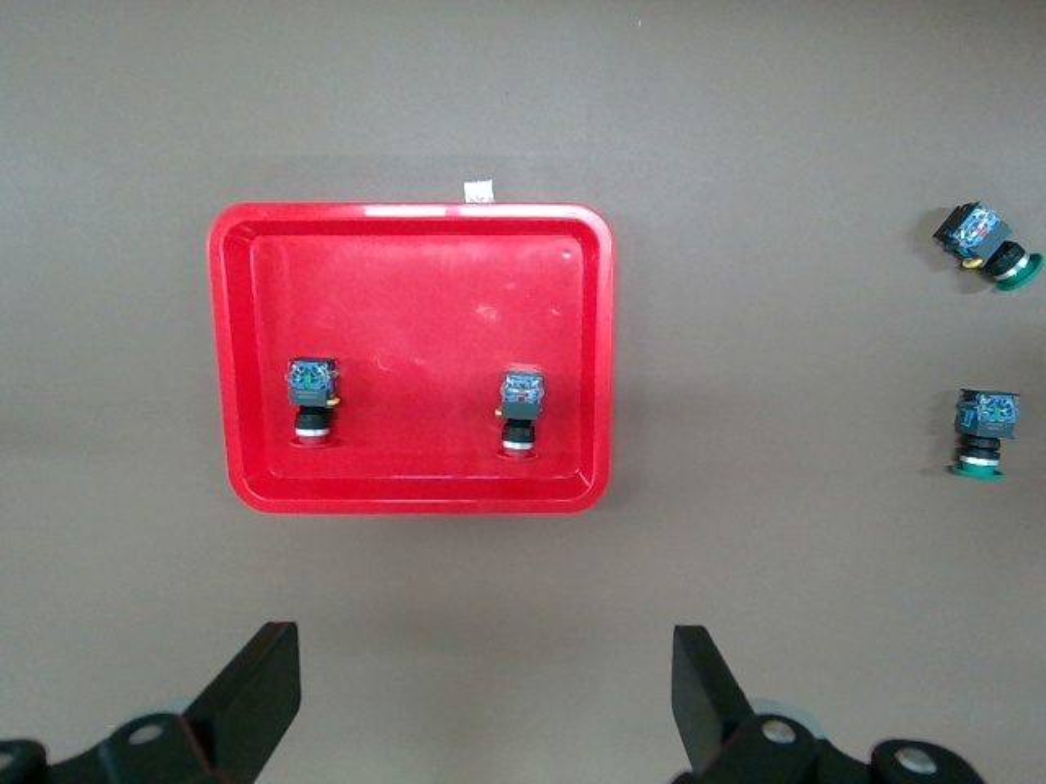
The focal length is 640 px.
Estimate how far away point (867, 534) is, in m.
0.595
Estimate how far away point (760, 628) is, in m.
0.611
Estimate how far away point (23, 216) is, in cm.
52.8
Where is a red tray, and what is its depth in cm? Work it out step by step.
Position in the image: (427, 298)
Endpoints: (218, 358), (612, 358)
Apparent size = 612 - 218 = 394 px
Actual size ≈ 32.9 cm
Depth = focal length × actual size / apparent size = 640 × 32.9 / 394 = 53.4 cm
